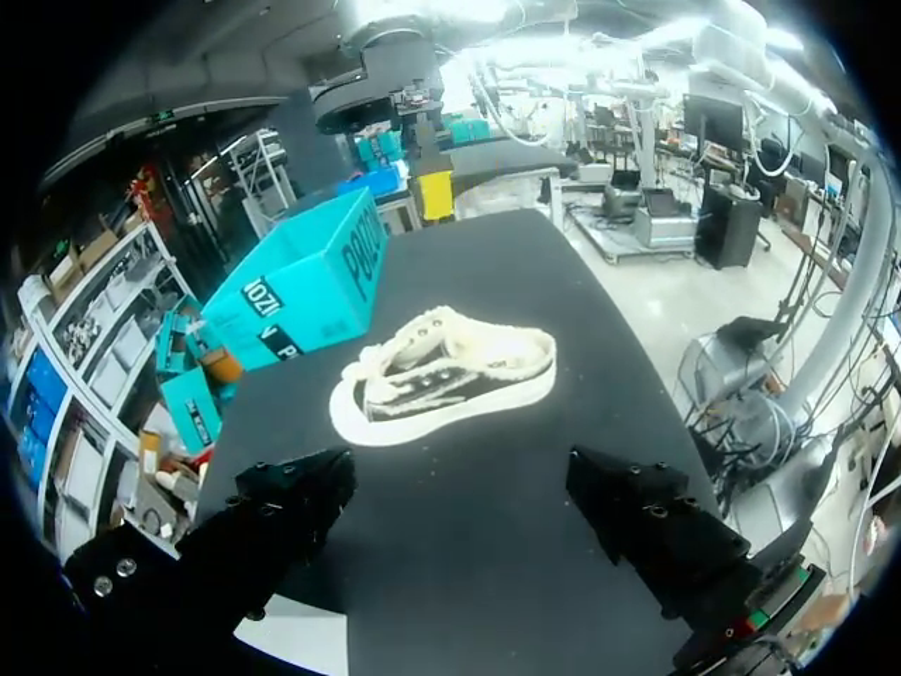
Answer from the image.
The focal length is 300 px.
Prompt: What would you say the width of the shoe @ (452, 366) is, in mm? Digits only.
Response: 116

